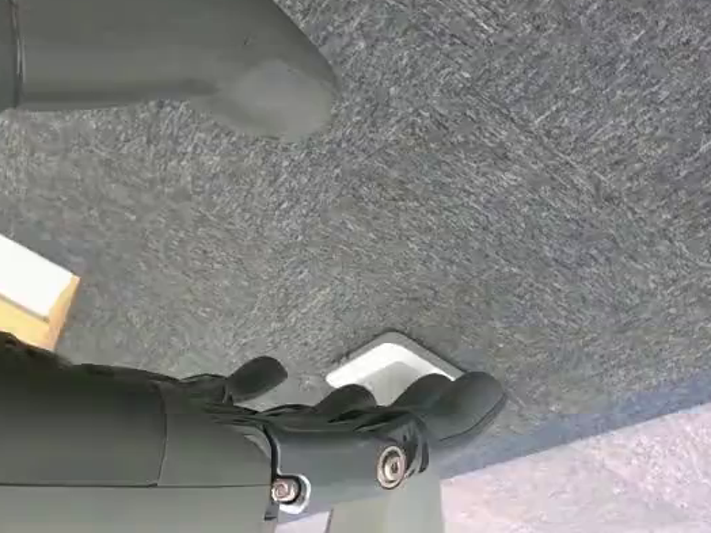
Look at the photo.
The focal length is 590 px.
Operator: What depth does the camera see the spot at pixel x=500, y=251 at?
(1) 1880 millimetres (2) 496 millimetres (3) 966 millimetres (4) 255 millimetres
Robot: (3) 966 millimetres
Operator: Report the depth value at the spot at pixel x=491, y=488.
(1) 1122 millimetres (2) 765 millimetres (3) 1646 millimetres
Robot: (3) 1646 millimetres
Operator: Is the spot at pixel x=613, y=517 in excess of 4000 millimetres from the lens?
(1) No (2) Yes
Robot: (1) No
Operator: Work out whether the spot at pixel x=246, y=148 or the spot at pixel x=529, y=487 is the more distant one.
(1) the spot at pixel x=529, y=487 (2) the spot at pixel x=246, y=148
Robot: (1) the spot at pixel x=529, y=487
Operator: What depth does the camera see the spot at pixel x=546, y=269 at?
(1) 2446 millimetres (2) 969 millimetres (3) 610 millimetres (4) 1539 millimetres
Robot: (2) 969 millimetres
